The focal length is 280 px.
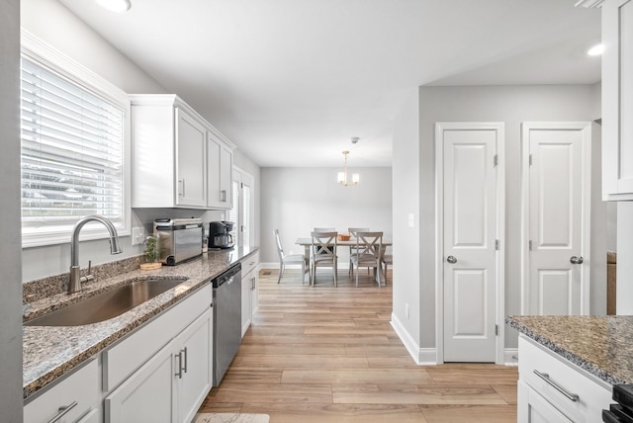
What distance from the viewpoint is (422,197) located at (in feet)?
8.24

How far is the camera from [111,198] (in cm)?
192

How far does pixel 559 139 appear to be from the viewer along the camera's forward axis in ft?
8.01

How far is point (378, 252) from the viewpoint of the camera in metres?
5.20

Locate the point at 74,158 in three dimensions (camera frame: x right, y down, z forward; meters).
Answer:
(-1.37, -0.30, 1.61)

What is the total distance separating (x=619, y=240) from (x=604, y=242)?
4.85ft

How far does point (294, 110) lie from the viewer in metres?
3.13

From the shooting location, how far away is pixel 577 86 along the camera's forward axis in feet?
8.11

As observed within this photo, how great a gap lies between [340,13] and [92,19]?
145cm

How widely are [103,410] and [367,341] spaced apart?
2.38 meters

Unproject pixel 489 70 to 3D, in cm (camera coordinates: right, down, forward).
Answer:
(137, -111, 225)

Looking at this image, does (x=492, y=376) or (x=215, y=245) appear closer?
(x=492, y=376)

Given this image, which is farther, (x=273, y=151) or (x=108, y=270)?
(x=273, y=151)

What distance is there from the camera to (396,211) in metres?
3.29

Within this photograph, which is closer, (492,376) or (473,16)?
(473,16)

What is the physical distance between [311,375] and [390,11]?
2597 millimetres

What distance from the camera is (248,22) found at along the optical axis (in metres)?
1.69

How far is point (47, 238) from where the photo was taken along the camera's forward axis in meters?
1.39

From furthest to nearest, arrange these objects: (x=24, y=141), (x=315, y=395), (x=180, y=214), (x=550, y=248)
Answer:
(x=180, y=214) → (x=550, y=248) → (x=315, y=395) → (x=24, y=141)

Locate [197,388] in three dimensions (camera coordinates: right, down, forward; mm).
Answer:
(-731, 1090, 1744)

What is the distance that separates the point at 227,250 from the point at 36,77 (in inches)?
86.9

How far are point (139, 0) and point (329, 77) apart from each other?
1.36 metres

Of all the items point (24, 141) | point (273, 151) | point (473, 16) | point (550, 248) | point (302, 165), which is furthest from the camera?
point (302, 165)
